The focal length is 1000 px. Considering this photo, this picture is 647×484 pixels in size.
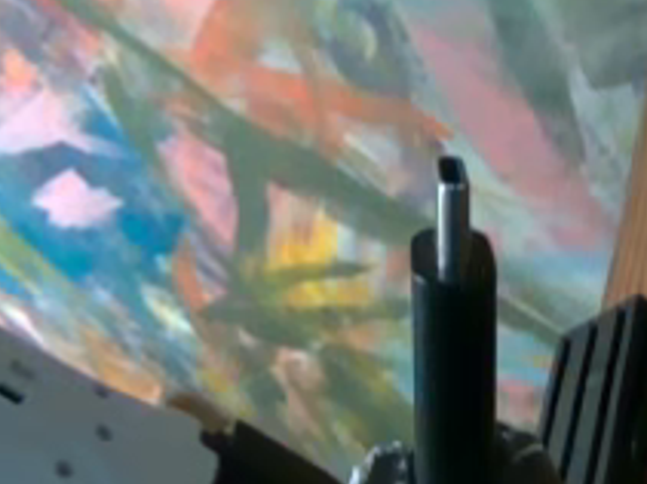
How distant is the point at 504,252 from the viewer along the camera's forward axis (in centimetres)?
103.2

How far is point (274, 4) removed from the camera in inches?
35.19

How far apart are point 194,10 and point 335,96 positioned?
154 millimetres

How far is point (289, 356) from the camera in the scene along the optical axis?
4.367 ft

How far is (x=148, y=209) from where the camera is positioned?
119.8 cm

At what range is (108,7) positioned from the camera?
38.18 inches

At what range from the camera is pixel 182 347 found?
1413 millimetres

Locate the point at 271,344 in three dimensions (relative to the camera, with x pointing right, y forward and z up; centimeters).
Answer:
(-6.4, 132.7, -13.1)

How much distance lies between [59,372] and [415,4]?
0.597 metres

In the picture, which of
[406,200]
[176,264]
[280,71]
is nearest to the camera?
[280,71]

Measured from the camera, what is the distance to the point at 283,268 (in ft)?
3.906

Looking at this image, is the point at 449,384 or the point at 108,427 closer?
the point at 449,384

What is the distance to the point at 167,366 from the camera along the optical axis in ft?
4.805

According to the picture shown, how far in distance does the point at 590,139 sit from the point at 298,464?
2.001ft

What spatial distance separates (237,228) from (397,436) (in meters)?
0.410

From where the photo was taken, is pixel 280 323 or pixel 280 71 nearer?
pixel 280 71

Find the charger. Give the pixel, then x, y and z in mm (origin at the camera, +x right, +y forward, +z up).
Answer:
(443,329), at (10, 85, -7)

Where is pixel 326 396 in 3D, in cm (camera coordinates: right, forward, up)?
(0.8, 137.6, -20.7)
